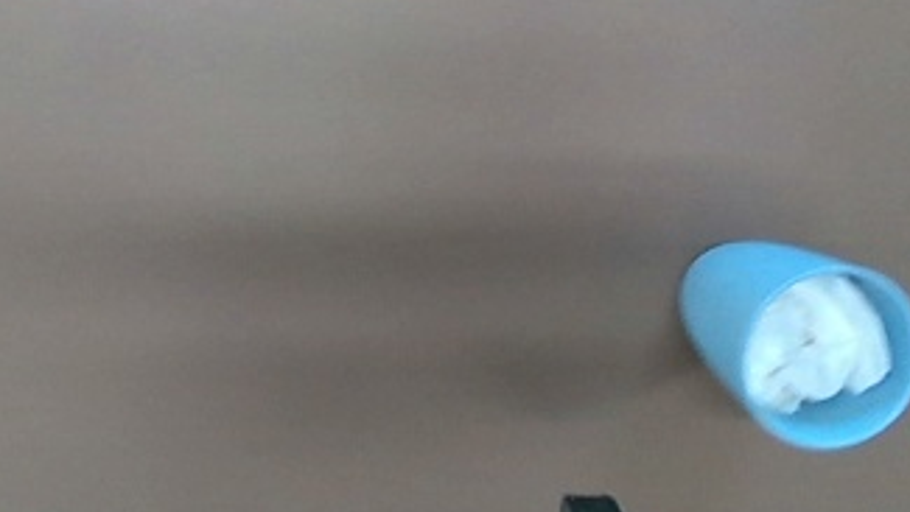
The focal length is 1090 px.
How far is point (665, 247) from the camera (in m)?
0.55
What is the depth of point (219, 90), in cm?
53.2
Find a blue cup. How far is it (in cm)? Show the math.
Pixel: (735, 281)
Edges: (721, 247), (895, 422)
Apparent size = sqrt((895 - 721)^2 + (422 - 247)^2) = 247 px
Actual size ≈ 10.6 cm
Distance from the camera = focal length * actual size / apparent size = 1090 * 10.6 / 247 = 46.8 cm
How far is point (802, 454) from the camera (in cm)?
56.0
